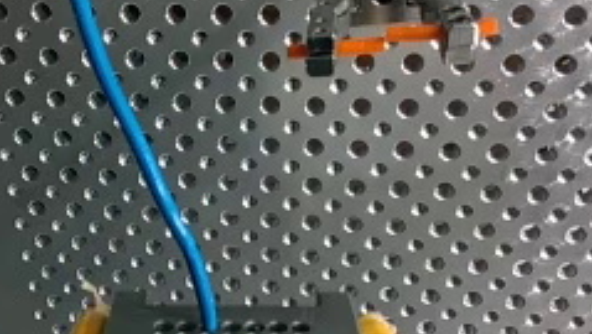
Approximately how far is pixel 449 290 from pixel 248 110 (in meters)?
0.136

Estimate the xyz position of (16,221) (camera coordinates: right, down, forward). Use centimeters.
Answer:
(-14.6, 2.8, 37.6)

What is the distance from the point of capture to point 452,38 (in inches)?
5.91

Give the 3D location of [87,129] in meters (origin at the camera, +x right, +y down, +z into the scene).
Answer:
(-0.099, -0.018, 0.349)

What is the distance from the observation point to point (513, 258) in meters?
0.364

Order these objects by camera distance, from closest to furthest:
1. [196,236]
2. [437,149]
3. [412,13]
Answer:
1. [412,13]
2. [437,149]
3. [196,236]

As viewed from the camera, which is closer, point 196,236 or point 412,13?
point 412,13

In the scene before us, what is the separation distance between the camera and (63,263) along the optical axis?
386mm

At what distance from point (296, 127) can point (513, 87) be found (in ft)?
0.306

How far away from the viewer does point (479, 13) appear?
0.315m

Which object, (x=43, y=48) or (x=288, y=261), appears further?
(x=288, y=261)

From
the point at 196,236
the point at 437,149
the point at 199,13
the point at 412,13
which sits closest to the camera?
the point at 412,13

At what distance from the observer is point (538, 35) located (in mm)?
317

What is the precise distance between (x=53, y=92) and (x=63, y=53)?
0.070 feet

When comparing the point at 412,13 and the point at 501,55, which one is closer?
the point at 412,13

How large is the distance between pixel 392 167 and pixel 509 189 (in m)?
0.053

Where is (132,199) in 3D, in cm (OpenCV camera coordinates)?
(-8.1, 1.6, 36.6)

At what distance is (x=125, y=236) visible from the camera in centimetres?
37.5

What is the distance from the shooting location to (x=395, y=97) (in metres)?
0.332

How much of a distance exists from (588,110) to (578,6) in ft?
0.144

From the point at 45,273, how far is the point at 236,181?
122mm

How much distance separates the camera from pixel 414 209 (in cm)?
35.9

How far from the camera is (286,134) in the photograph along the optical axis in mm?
343
